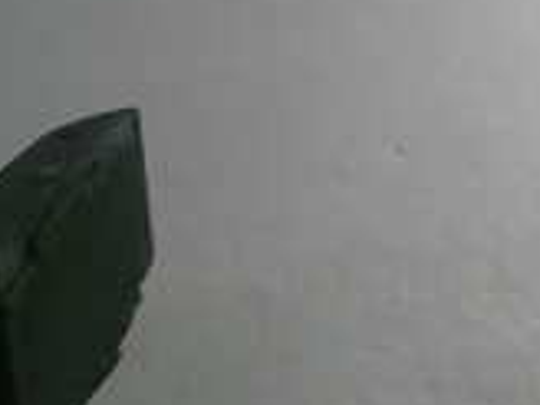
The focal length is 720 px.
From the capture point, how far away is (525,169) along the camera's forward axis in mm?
133

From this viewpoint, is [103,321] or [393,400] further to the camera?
[393,400]

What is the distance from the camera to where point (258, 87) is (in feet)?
0.48

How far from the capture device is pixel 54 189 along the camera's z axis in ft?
0.24

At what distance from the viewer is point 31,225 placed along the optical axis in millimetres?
70

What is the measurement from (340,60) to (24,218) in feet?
0.30

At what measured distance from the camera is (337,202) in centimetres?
13.4

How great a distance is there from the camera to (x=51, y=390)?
0.07m

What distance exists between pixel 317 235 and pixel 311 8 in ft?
0.18

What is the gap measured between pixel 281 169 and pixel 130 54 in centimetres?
4.3

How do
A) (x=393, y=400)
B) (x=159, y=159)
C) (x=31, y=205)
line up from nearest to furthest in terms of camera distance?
(x=31, y=205), (x=393, y=400), (x=159, y=159)

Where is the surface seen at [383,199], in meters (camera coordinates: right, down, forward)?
(0.022, -0.001, 0.133)

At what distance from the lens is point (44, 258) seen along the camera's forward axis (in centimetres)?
7.0

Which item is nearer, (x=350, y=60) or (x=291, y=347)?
(x=291, y=347)

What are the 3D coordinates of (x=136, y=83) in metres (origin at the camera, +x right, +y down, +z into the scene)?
(-0.027, -0.024, 0.149)

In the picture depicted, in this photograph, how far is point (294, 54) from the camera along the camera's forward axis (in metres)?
0.15

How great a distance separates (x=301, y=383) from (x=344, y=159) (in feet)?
0.14

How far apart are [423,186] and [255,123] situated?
35mm

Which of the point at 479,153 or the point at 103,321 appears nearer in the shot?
the point at 103,321

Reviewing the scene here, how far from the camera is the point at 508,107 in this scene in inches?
5.50

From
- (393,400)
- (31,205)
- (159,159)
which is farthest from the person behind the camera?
(159,159)

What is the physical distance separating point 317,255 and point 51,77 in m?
0.07

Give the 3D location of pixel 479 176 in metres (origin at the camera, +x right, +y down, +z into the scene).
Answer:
(0.040, -0.005, 0.133)
